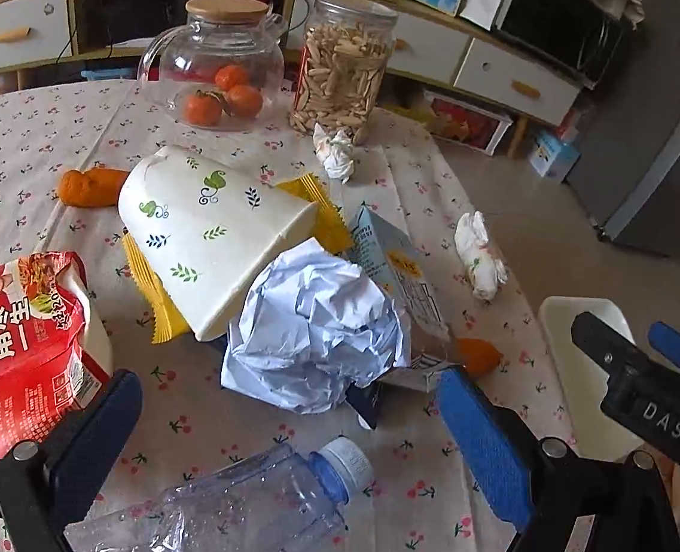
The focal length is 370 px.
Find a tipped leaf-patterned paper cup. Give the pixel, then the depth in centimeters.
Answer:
(208, 240), 14.6 centimeters

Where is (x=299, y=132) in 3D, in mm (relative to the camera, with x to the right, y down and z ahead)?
(-40, -155, 376)

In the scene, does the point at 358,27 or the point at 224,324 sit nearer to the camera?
the point at 224,324

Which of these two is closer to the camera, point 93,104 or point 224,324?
point 224,324

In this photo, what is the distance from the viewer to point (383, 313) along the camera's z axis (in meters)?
0.12

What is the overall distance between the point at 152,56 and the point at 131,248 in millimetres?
191

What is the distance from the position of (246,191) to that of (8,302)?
0.16 m

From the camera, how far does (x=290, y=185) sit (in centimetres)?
23.5

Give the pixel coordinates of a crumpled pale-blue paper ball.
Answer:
(316, 329)

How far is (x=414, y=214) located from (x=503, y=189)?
87.7cm

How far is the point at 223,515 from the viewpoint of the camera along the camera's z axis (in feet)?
0.52

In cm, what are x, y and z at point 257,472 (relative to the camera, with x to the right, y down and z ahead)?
(-4.0, 10.2, 16.8)

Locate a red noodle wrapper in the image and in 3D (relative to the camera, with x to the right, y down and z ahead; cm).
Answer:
(30,348), at (-16.3, 4.0, 14.2)

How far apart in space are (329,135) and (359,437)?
0.29 m

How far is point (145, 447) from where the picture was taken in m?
0.17

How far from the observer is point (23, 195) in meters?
0.23

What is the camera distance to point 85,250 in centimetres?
22.4

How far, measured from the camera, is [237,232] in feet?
0.48

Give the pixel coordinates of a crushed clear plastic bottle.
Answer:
(201, 532)

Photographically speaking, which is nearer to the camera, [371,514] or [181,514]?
[181,514]

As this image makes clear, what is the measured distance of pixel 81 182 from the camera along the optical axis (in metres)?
0.23

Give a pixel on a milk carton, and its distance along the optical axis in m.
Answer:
[392,262], 0.225 m
